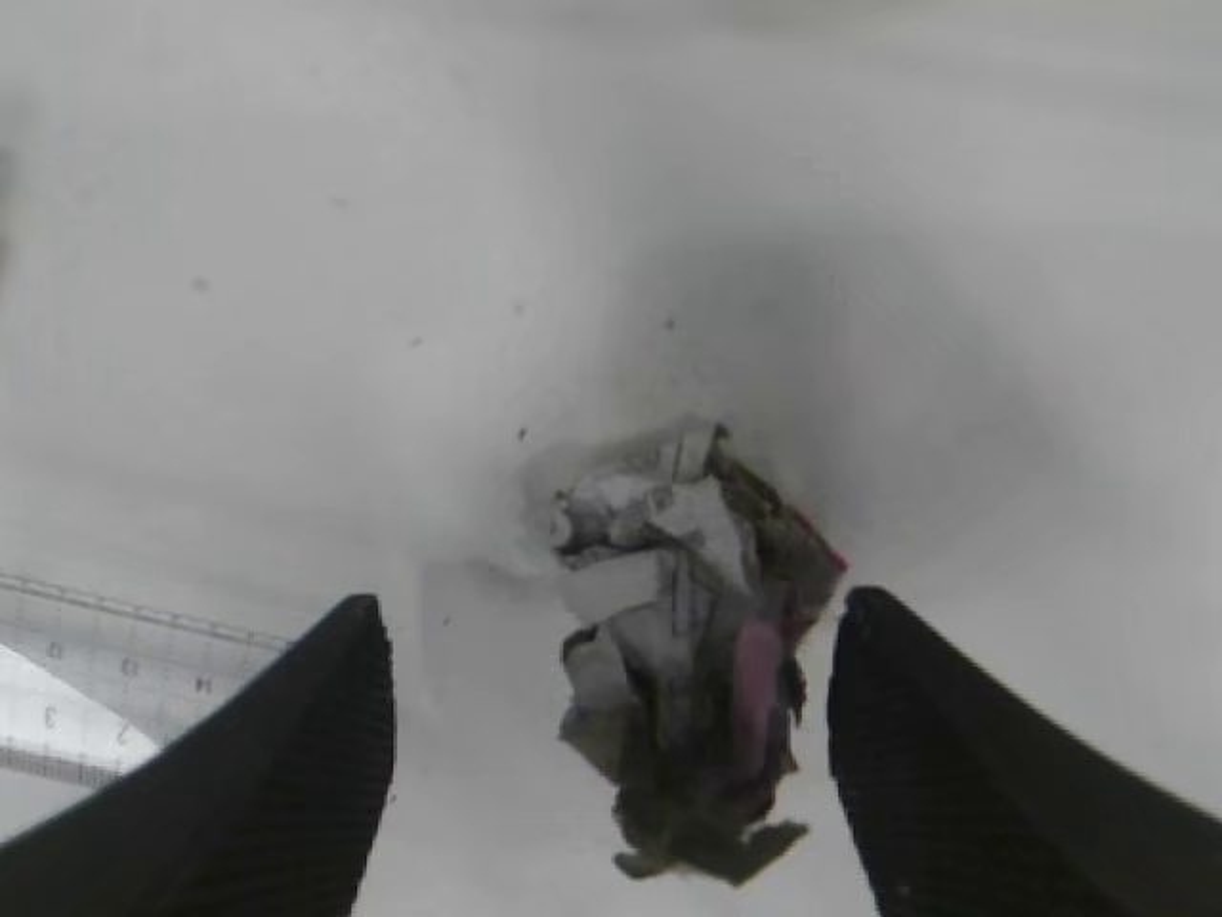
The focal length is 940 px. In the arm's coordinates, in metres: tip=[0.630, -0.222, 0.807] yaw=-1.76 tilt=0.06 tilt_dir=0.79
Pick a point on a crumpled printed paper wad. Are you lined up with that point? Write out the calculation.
Crumpled printed paper wad: at (678, 640)
Going straight down, the gripper lands at: (605, 618)
Gap right in the image ~ 0.009 m
Gap up in the image ~ 0.008 m, after correcting for the viewing angle (in raw pixels, the point is below the landing spot)
Image right, in the arm's axes = (cos(yaw), sin(yaw)) = (cos(-1.76), sin(-1.76)) = (-0.188, -0.982)
Image up, in the arm's axes = (-sin(yaw), cos(yaw)) = (0.982, -0.188)
Move = gap right * image right + gap up * image up = 0.009 * (-0.188, -0.982) + 0.008 * (0.982, -0.188) = (0.006, -0.010) m
New position = tip + move = (0.630, -0.222) + (0.006, -0.010) = (0.636, -0.232) m
Length of the move = sqrt(0.006**2 + (-0.010)**2) = 0.012 m
Lined up (within 0.02 m)? 0.012 < 0.02, so yes
